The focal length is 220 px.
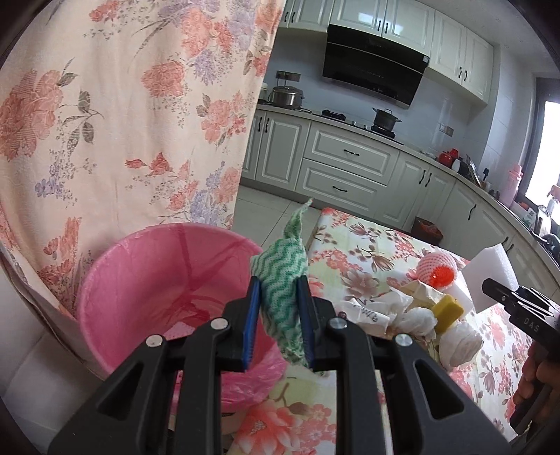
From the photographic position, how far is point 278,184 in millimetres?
1899

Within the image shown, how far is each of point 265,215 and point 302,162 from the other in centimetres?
53.7

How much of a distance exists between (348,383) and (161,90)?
399 millimetres

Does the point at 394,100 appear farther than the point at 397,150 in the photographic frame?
Yes

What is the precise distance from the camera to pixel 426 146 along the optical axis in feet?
5.624

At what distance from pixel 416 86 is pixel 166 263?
2210mm

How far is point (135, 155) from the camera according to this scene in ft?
0.920

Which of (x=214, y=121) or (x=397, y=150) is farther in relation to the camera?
(x=397, y=150)

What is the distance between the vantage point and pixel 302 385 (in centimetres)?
20.4

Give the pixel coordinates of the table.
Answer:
(354, 245)

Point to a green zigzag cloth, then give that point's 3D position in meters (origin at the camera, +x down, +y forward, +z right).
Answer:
(284, 280), at (0.027, 0.115, 0.003)

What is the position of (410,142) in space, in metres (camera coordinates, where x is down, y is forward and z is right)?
(-0.890, 1.753, 1.334)

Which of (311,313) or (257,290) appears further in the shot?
(257,290)

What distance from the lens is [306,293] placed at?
0.101m

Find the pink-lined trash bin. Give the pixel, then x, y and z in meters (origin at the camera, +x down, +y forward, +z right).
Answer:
[147, 280], at (0.077, 0.282, -0.202)

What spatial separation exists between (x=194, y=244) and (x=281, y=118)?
5.245 ft

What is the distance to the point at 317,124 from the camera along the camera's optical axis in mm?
1537

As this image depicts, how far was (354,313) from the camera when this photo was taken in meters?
0.247

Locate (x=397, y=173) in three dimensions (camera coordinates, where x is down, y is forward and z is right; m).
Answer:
(-0.459, 1.511, 0.961)

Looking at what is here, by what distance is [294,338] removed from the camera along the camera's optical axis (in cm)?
10.2
